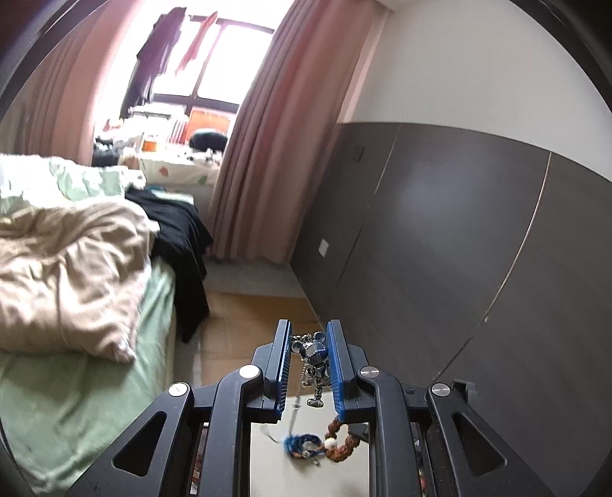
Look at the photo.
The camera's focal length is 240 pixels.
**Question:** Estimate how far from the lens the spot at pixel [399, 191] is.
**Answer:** approx. 36.5 in

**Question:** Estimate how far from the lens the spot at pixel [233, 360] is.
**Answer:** approx. 37.1 in

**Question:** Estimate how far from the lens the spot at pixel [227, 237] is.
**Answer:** approx. 59.5 in

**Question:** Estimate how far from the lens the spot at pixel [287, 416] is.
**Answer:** approx. 14.6 in

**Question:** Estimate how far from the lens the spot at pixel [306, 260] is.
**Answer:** approx. 64.4 in

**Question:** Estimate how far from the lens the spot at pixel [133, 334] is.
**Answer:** approx. 14.9 in

